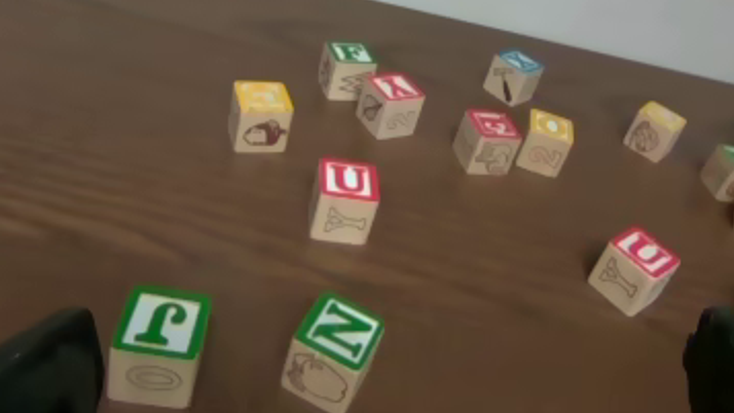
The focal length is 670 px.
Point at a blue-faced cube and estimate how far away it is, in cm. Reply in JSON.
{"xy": [515, 74], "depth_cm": 50.4}
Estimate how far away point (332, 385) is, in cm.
25.5
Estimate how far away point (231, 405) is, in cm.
25.5
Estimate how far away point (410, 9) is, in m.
0.622
